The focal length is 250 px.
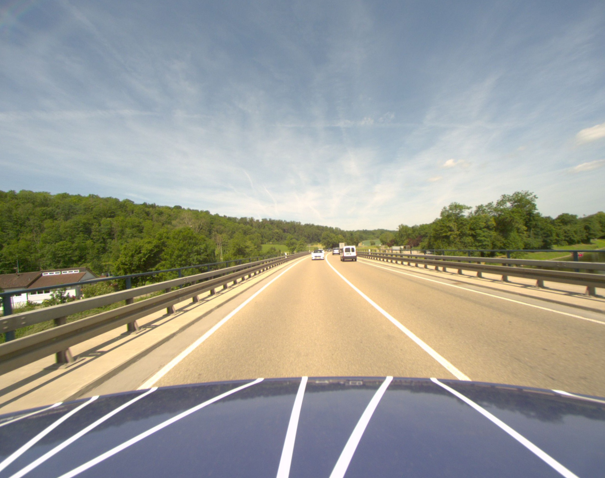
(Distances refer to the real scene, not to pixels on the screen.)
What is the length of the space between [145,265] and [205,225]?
18.0 meters

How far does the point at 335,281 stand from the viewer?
12.5 m

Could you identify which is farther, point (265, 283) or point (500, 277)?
point (265, 283)

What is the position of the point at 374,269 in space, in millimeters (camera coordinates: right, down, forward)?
(5359, 2239, 18479)

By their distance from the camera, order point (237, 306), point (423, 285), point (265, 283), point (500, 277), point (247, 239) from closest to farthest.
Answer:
point (237, 306) → point (500, 277) → point (423, 285) → point (265, 283) → point (247, 239)

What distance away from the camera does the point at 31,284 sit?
54362 millimetres

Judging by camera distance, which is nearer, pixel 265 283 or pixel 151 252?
pixel 265 283

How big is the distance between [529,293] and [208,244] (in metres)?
47.4

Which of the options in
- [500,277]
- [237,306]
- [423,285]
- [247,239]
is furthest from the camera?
[247,239]

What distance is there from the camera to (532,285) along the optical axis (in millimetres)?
8139

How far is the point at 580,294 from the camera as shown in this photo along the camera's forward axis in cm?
655

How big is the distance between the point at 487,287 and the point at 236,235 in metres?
67.9

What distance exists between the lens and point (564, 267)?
6.57 metres

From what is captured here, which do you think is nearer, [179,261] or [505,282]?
[505,282]

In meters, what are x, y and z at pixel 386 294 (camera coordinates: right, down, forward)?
(2.92, 1.94, 8.59)

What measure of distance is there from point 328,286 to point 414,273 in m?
6.24

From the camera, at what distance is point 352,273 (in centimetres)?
1602

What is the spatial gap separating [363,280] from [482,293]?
5.18 m

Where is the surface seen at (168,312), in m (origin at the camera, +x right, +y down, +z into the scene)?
(-2.96, 1.62, 5.50)

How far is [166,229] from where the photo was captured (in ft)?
220

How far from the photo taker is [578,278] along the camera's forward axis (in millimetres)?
7047

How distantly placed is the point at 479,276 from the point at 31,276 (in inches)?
3247

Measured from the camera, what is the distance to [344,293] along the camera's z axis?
9042 millimetres
